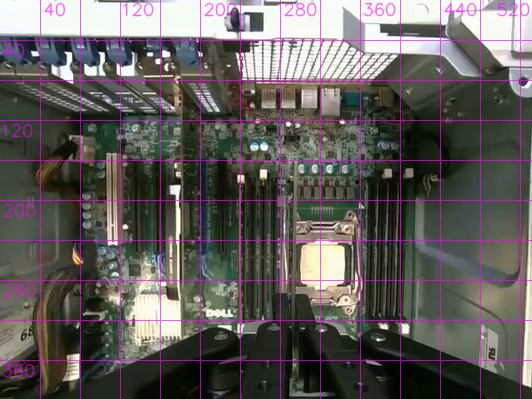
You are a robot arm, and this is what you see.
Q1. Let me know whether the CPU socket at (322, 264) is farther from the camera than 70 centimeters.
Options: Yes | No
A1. No

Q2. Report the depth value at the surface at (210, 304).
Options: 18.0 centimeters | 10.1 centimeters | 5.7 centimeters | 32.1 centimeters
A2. 32.1 centimeters

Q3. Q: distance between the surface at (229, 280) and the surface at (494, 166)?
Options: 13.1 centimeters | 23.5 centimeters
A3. 23.5 centimeters

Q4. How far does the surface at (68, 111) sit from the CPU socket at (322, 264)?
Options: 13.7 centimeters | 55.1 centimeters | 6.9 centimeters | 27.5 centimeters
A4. 27.5 centimeters

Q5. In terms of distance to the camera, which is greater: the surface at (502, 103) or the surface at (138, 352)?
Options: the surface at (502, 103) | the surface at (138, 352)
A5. the surface at (138, 352)

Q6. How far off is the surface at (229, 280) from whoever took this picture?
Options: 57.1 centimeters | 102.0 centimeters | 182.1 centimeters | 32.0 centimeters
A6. 32.0 centimeters

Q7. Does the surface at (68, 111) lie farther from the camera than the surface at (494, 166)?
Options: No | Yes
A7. Yes

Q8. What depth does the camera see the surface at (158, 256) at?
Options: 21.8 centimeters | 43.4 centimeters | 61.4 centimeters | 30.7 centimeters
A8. 30.7 centimeters

